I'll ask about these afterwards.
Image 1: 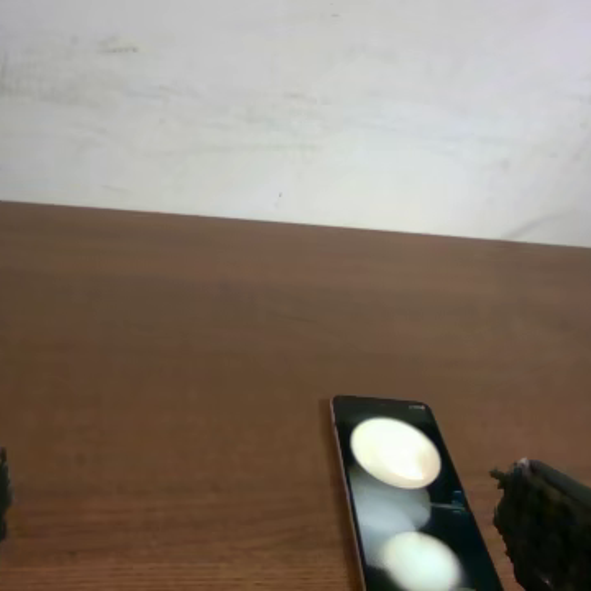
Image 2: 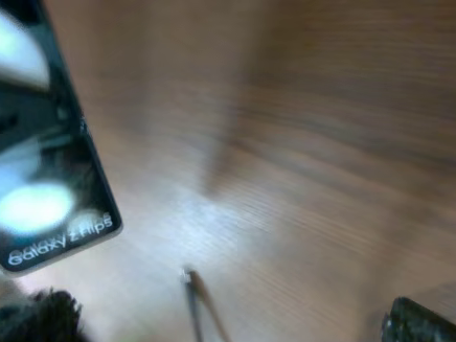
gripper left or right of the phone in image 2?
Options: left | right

right

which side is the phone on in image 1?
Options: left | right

right

